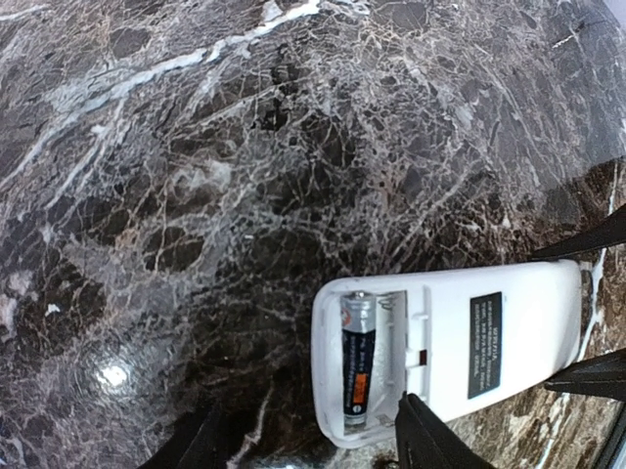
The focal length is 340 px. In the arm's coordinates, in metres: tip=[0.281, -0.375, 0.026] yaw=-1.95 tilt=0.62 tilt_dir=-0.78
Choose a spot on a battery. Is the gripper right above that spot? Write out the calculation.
Battery: pixel (357, 303)
Where the gripper would land: (312, 413)
Error right in the image ≈ 0.010 m
Error up in the image ≈ 0.034 m
Image right, in the arm's axes = (cos(yaw), sin(yaw)) = (cos(-1.95), sin(-1.95)) = (-0.370, -0.929)
Image up, in the arm's axes = (-sin(yaw), cos(yaw)) = (0.929, -0.370)
Move = error right · image right + error up · image up = 0.010 · (-0.370, -0.929) + 0.034 · (0.929, -0.370) = (0.028, -0.022) m
New position = tip + move = (0.281, -0.375) + (0.028, -0.022) = (0.309, -0.397) m
Length of the move = √(0.028² + (-0.022)²) = 0.036 m
Lined up (within 0.02 m)? 0.036 ≥ 0.02, so no
